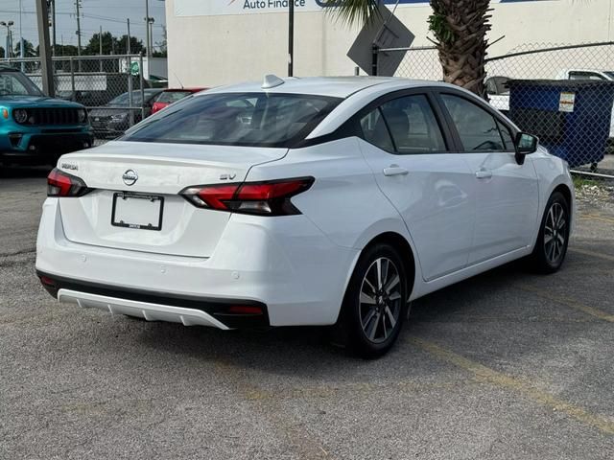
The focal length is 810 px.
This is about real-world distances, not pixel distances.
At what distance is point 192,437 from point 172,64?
104 ft

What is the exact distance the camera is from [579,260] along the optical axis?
733 centimetres

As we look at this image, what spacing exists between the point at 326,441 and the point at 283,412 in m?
0.38

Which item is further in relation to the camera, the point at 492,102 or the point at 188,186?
the point at 492,102

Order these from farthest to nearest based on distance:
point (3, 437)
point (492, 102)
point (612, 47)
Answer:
point (612, 47), point (492, 102), point (3, 437)

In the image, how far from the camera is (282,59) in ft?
102

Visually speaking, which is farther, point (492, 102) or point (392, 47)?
point (492, 102)

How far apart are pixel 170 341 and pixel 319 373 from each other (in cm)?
104

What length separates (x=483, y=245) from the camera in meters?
5.55

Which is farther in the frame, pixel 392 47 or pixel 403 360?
pixel 392 47

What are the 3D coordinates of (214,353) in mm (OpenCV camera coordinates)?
(-540, 719, 4711)

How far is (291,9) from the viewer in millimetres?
21578

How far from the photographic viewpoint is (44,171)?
14.7 m

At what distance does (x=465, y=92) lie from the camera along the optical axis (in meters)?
5.77

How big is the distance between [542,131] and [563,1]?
14.3 meters

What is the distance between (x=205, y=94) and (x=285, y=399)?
226 cm

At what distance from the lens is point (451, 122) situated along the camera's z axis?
543cm

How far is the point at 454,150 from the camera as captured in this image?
17.5 ft

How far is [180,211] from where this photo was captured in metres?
4.04

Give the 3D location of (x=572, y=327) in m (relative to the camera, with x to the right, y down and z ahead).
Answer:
(1.74, 0.64, 5.30)

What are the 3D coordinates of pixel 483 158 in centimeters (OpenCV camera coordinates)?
(122, -49, 559)

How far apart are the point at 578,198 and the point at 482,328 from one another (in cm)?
703

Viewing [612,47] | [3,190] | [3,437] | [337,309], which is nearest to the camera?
[3,437]
